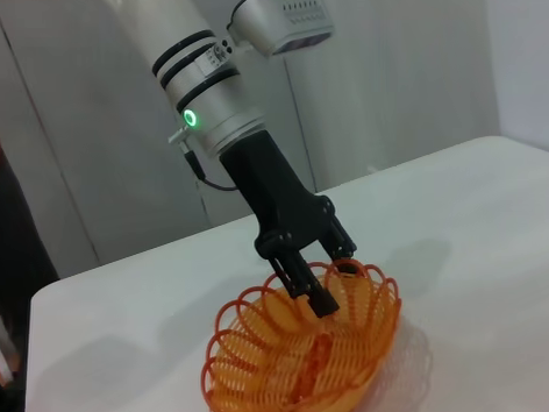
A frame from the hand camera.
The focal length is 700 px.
Input: Give the depth of the spot at (57, 193) relative to the camera. (Unit: centimeters) No need to be exact.
Output: roughly 214 cm
Input: Can you tell me which is farther away, the spot at (150, 339) or the spot at (434, 169)?
Output: the spot at (434, 169)
Input: Range to the spot at (73, 196) in centimeters? No need to be exact.
Output: roughly 215 cm
Input: How far does the spot at (73, 196) sit from the spot at (57, 193) in centimeters? No need to be exact.
Output: roughly 5 cm
Input: Give me the range from the camera to the spot at (209, 249). (Unit: centimeters) No need to be exact.
Output: roughly 78 cm
Input: Quick one: depth of the spot at (346, 296) in centimeters? No need to be exact.
Output: roughly 53 cm
Input: what is distance of the spot at (208, 80) to the camera
(Unit: centimeters) No need to be exact.
Output: roughly 49 cm
